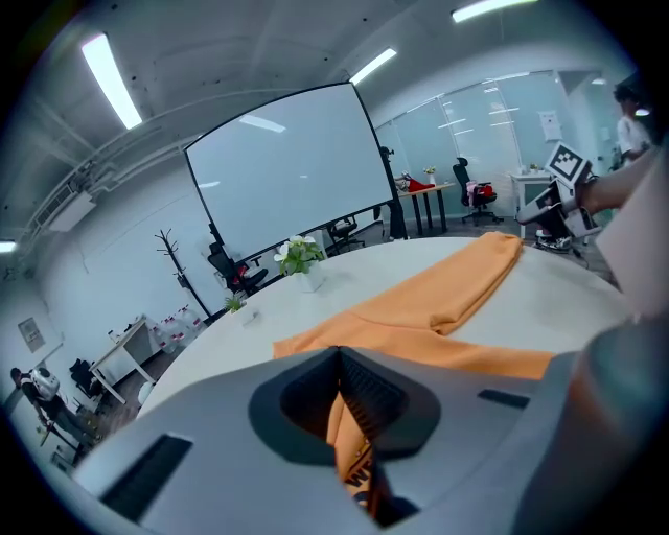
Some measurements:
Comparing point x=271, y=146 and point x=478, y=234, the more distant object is point x=478, y=234.
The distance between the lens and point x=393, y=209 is 2.4 metres.
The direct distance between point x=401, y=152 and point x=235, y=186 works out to 3.4 metres.
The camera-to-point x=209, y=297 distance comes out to 2.2 metres.
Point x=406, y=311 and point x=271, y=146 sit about 1.1 metres from each other.
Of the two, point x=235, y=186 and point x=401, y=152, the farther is point x=401, y=152.
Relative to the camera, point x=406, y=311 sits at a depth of 0.2 metres.
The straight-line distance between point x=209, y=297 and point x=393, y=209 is 3.4 metres.
